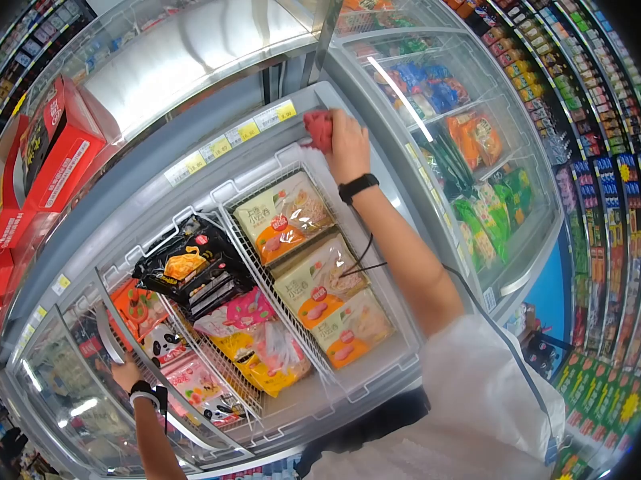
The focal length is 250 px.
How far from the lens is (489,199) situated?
738mm

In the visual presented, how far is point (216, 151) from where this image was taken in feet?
1.39

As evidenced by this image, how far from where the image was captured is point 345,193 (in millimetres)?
388

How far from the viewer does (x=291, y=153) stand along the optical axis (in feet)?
1.88

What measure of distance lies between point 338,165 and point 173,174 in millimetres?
318

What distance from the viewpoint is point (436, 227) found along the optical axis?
52.3 centimetres

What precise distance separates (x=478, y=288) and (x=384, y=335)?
355mm

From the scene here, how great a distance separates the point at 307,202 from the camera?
0.72 m

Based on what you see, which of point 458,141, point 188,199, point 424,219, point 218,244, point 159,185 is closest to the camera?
point 159,185

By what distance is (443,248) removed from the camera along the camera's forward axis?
1.757 feet

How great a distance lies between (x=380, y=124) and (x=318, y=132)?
0.21 m

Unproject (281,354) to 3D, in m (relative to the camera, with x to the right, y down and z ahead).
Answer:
(-0.117, 0.351, 0.693)

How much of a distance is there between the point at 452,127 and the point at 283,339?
1.07m

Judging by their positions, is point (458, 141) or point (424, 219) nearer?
point (424, 219)

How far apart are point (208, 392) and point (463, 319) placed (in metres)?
0.77

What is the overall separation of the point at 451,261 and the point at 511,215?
0.59 meters

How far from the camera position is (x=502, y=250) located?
2.187 ft

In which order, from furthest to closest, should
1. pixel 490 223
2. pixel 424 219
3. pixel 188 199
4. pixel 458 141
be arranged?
pixel 458 141 → pixel 490 223 → pixel 424 219 → pixel 188 199

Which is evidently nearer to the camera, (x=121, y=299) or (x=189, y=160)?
(x=189, y=160)

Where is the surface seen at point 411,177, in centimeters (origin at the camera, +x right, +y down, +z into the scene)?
(20.4, -13.9, 51.1)

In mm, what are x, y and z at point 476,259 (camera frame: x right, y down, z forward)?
(517, 61, 694)

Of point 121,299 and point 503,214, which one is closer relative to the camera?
point 121,299

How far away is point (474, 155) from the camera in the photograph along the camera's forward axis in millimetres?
882
